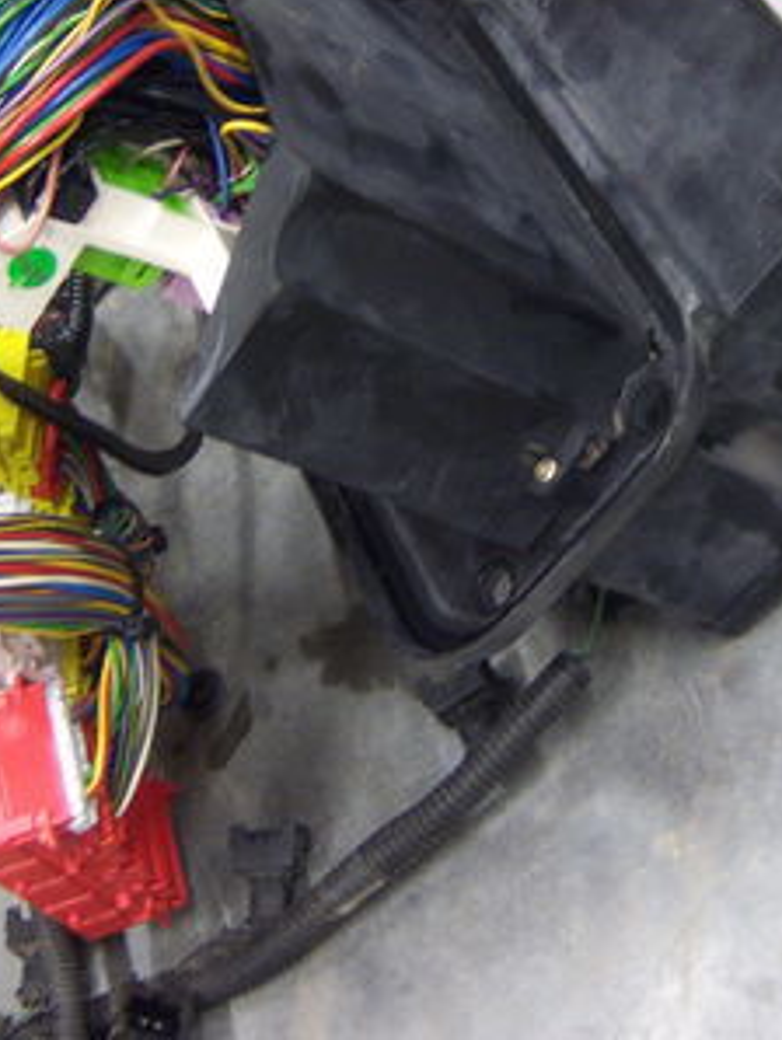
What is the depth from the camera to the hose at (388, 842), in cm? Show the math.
Edge pixels: (176, 1010), (587, 685)
Real size across the line of sight ≈ 16.0 cm
Size in the image = √((587 - 176)² + (1010 - 685)²) = 524 px
Focal length ≈ 2320 px
Distance from the camera = focal length × real size / size in the image = 2320 × 16.0 / 524 = 70.8 cm
